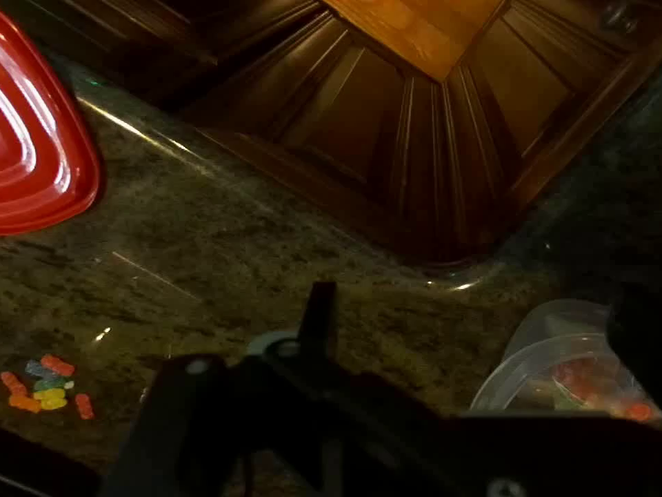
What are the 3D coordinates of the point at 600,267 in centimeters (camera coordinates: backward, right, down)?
(-34.8, 19.4, 1.4)

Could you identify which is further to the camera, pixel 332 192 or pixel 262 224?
pixel 332 192

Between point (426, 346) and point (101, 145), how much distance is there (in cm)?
28.4

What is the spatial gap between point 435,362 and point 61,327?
326 millimetres

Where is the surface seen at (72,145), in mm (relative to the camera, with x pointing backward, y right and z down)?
(-358, -172, -69)

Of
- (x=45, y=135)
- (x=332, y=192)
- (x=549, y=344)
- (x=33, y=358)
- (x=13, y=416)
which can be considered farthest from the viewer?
(x=13, y=416)

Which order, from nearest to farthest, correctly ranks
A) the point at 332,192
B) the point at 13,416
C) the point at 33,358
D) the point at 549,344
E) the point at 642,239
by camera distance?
the point at 549,344
the point at 642,239
the point at 332,192
the point at 33,358
the point at 13,416

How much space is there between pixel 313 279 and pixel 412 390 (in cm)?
14.0

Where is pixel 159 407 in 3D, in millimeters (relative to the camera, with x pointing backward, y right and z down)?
(-98, -32, 30)

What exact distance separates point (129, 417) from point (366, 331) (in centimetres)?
26.6

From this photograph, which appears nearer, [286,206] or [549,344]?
[549,344]

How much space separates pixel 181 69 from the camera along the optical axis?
47.8cm

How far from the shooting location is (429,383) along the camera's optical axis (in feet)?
1.422

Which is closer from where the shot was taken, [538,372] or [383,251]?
[538,372]

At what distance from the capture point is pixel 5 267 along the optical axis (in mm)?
437

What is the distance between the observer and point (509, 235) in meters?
0.357

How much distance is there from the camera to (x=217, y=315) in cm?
42.9

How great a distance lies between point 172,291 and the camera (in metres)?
0.423

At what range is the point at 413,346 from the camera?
414mm

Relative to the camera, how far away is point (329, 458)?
98mm

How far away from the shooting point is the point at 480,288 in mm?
374

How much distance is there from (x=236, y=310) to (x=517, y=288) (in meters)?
0.224

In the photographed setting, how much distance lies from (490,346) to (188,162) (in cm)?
27.0
